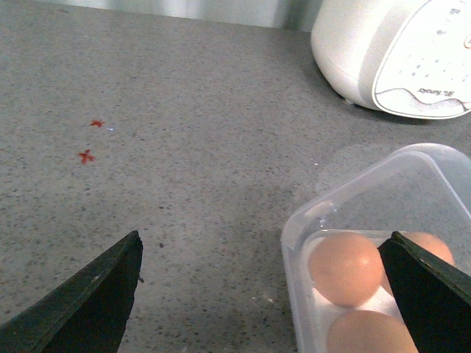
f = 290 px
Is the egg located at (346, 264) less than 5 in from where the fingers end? yes
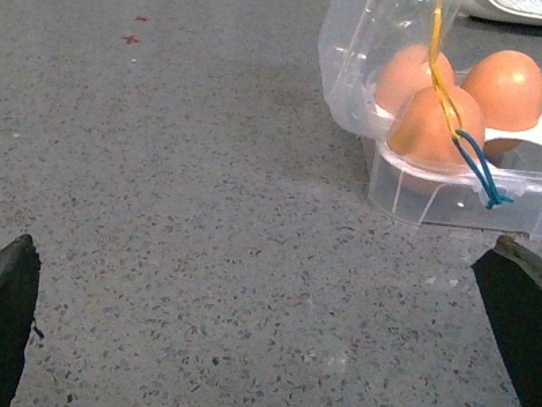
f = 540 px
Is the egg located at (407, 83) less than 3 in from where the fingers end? no
